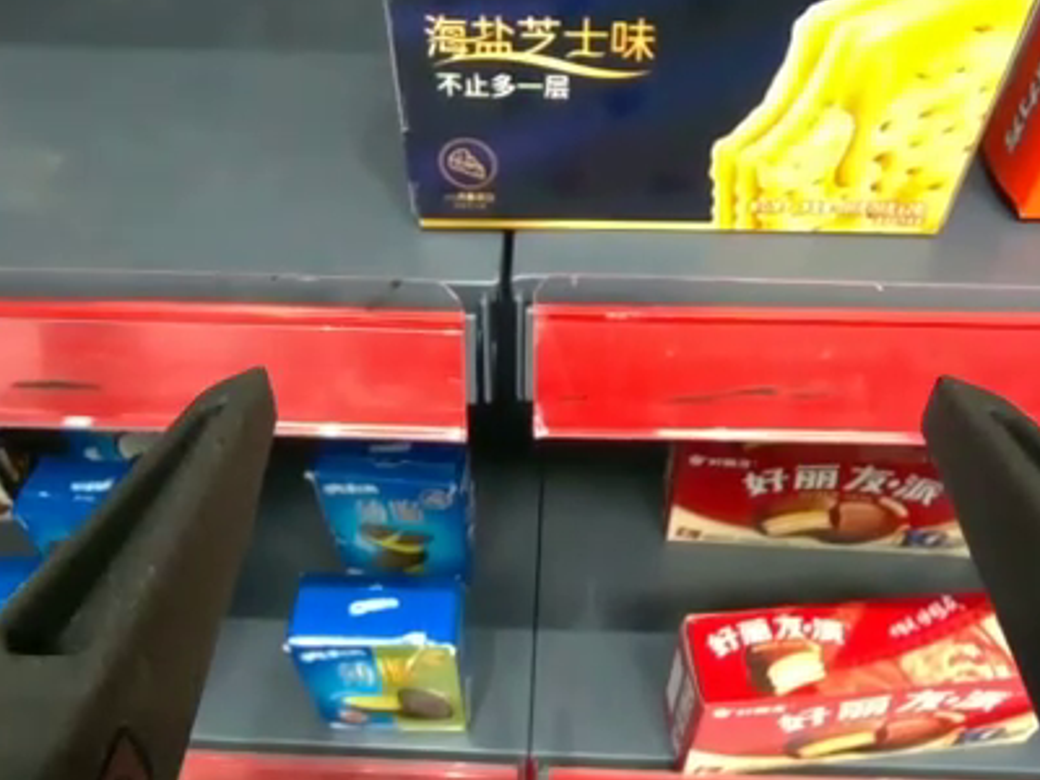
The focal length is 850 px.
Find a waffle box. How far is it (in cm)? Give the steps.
Location: (643, 92)
Endpoints: (399, 96), (994, 96)
Span in pixels = 994 − 399 = 595 px
Physical span ≈ 15.7 cm
Depth = focal length × physical span / span in pixels = 850 × 15.7 / 595 = 22.4 cm
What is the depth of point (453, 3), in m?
0.209
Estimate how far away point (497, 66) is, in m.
0.221
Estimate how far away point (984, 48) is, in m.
0.210
